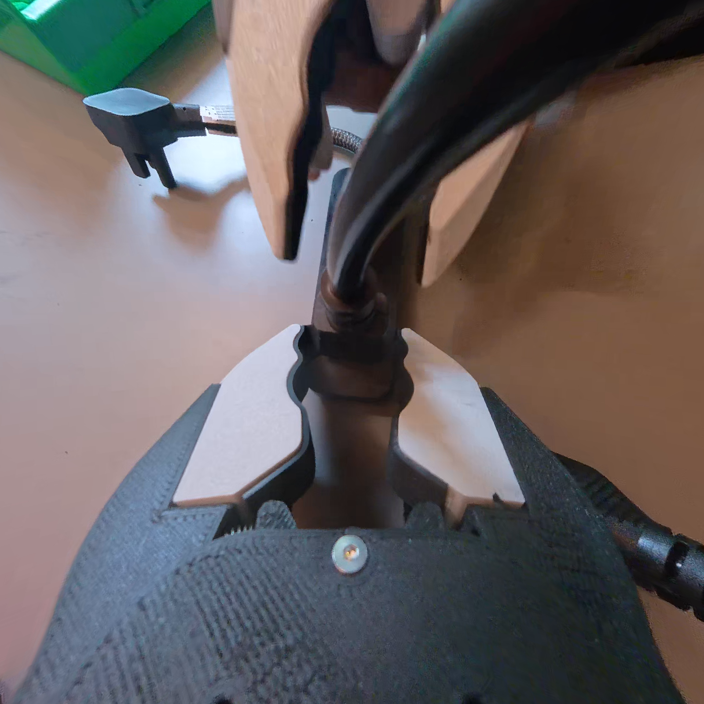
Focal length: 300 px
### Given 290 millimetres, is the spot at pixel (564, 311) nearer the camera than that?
Yes.

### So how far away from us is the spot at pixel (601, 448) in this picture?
133 millimetres.

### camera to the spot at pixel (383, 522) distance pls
131 millimetres.

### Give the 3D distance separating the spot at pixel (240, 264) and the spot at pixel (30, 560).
173 millimetres.

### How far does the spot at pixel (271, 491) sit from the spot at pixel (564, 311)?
161 millimetres.

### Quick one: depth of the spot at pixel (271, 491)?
67 millimetres.

